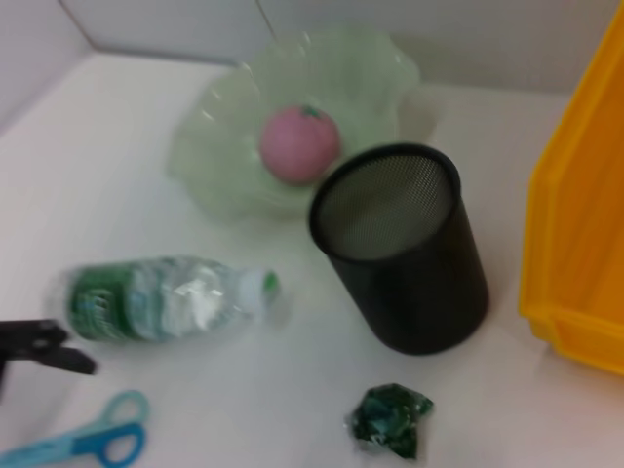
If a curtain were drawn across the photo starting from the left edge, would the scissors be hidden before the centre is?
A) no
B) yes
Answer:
B
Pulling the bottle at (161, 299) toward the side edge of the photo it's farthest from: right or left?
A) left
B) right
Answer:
B
